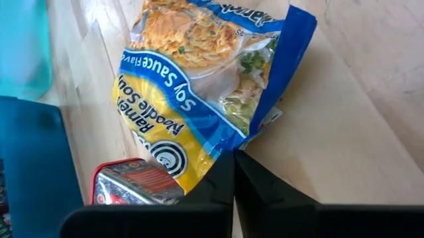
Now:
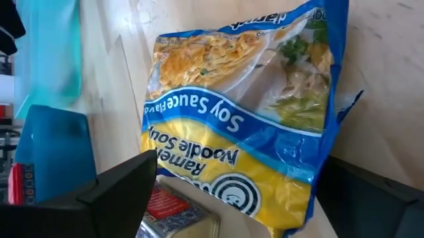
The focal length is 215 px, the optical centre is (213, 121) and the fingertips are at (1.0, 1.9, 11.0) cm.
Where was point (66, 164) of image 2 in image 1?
[40, 158]
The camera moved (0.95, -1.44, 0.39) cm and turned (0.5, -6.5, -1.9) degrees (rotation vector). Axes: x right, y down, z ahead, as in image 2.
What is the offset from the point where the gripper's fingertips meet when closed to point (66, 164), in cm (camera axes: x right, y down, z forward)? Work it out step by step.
In image 1: (40, 158)
Lens distortion: small
Corrected for the turn = (40, 158) rotated by (-0.5, 6.5, 1.9) degrees = (76, 152)
Disparity in y = 152 − 164 = -12 px
Pixels from centre = 152 − 121 = 31 px
Depth = (focal length × move down − pixels from centre × move ahead) ÷ disparity = (215 × (-1.44) − 31 × 0.39) ÷ (-12) = (-309.6 − 12.09) ÷ (-12) = -321.69 ÷ (-12) = 26.8 cm
Right of the camera ≈ -18.6 cm
Down from the camera ≈ 5.4 cm
From the fingertips = (right, down, depth) − fingertips = (-18.6, 5.4, 26.8) − (1.0, 1.9, 11.0) = (-19.6, 3.5, 15.8) cm
Is that point where the fingertips would close? no
